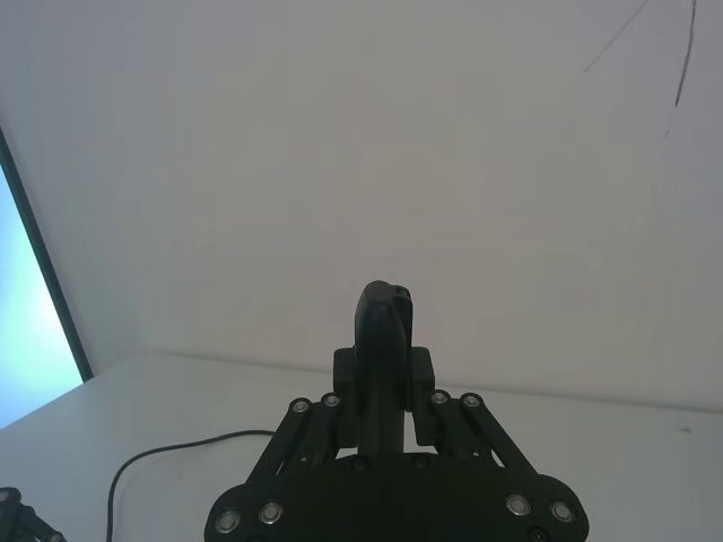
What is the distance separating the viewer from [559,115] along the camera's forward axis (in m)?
0.442

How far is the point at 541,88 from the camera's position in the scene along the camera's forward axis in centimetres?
43.8

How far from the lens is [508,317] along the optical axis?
54.0 centimetres

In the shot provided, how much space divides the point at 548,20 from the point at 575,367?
1.257 feet

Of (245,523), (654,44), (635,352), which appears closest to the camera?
(245,523)

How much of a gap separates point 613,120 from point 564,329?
9.26 inches

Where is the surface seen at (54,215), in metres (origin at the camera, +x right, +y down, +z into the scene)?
(-0.507, -0.092, 0.721)

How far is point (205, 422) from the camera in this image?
1.814 feet

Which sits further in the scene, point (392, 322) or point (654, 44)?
point (654, 44)

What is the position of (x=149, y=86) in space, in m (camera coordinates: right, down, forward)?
(-0.280, -0.242, 0.575)

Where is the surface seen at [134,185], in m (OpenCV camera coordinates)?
(-0.335, -0.125, 0.645)

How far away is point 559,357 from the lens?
0.537 metres

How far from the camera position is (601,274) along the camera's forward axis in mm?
485

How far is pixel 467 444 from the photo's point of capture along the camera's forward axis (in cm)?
13.0

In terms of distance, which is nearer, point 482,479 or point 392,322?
point 482,479

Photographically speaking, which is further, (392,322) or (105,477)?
(105,477)

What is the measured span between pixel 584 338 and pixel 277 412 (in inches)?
15.16

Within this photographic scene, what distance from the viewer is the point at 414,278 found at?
56.1 cm

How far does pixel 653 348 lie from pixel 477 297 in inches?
7.94

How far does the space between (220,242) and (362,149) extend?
0.835ft

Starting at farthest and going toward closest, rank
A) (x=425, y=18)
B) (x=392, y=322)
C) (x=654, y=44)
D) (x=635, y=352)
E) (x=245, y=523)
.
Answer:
1. (x=635, y=352)
2. (x=425, y=18)
3. (x=654, y=44)
4. (x=392, y=322)
5. (x=245, y=523)

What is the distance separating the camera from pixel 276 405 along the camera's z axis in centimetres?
57.7

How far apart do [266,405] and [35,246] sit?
48.7 cm
